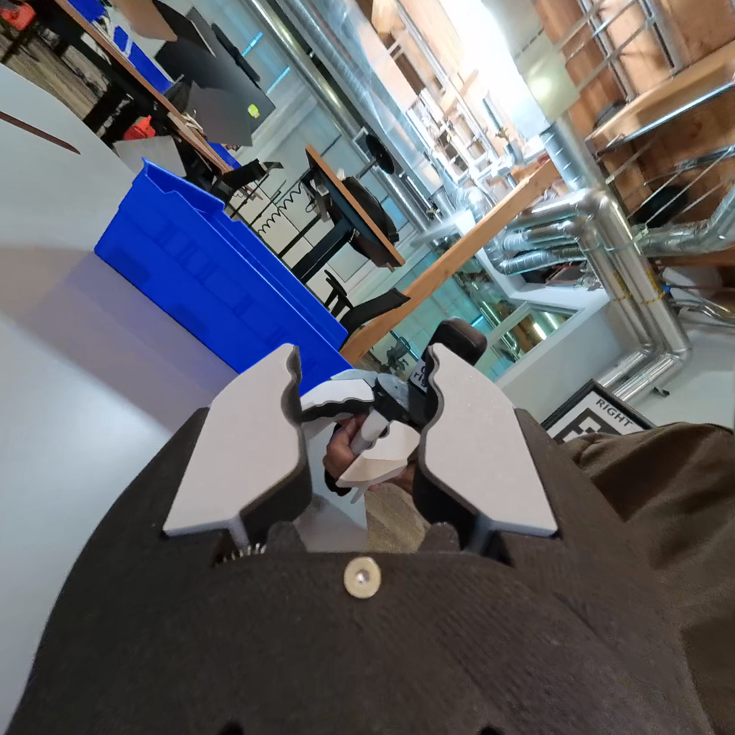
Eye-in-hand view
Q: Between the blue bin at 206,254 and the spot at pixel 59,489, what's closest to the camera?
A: The spot at pixel 59,489.
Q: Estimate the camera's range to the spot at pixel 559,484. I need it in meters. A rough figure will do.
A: About 0.07 m.
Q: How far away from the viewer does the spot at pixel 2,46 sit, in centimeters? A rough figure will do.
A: About 268 cm.
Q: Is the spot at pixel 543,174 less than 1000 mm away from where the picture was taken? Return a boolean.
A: False
